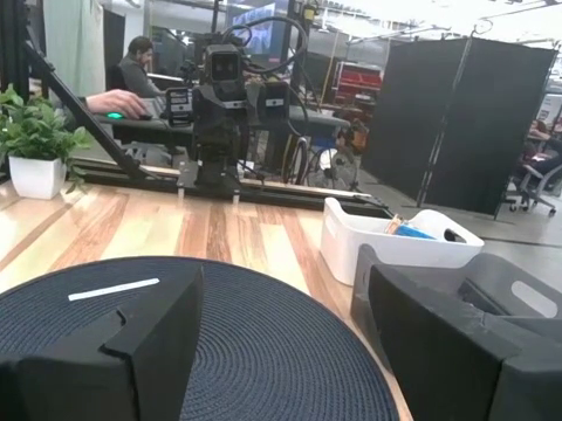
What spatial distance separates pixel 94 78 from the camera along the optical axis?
12.251 feet

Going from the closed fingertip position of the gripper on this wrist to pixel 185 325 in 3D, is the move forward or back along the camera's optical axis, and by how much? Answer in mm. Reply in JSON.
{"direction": "back", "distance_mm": 25}

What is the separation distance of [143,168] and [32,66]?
252 mm

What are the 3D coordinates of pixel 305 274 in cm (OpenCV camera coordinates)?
(3.1, 8.5, 51.2)

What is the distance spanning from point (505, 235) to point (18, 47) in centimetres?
402.5

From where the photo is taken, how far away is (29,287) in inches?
14.43

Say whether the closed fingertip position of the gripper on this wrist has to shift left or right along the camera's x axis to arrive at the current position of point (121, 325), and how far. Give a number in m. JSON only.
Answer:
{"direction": "left", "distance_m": 0.030}

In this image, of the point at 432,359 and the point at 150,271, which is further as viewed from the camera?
the point at 150,271

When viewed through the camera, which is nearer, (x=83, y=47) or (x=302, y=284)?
(x=302, y=284)

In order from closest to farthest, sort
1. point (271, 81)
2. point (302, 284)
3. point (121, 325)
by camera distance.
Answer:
1. point (121, 325)
2. point (302, 284)
3. point (271, 81)

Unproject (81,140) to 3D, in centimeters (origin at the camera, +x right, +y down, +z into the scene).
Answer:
(-32.5, -11.3, 59.5)

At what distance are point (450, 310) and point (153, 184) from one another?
69.2 cm

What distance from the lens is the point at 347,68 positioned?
4.525 m

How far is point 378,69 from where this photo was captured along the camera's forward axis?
451.3 cm

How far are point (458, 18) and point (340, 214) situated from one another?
184.03 inches

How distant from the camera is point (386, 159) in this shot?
4.499 meters

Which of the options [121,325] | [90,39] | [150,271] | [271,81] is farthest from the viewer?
[90,39]

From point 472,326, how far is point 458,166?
421.2 cm

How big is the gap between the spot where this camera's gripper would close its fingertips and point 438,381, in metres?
0.046

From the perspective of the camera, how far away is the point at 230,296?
0.424m

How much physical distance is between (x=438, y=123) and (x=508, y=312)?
3691 millimetres

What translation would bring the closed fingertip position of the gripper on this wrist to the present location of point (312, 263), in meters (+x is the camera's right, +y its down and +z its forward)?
(0.041, 0.056, 0.438)

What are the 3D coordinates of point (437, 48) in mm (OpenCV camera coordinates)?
(1509, -1576, 3835)

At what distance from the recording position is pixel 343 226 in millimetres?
489

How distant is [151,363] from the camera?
65mm

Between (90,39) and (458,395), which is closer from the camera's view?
(458,395)

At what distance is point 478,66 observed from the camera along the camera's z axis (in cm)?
361.7
